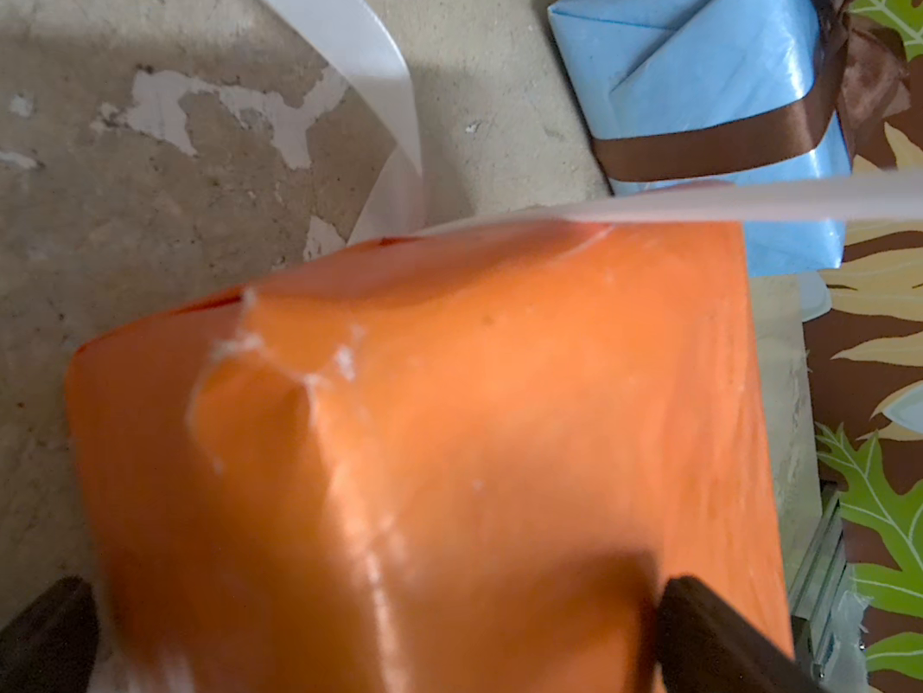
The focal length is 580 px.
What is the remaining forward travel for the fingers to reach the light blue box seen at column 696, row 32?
15.5 cm
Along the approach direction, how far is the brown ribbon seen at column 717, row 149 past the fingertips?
15.9 cm
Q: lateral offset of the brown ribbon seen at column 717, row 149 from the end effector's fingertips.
Right by 12.8 cm
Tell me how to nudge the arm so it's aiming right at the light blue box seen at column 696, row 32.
Right by 10.9 cm; up by 7.0 cm
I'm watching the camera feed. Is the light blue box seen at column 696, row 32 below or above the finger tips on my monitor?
Above
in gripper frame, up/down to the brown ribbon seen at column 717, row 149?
Up by 3.1 cm
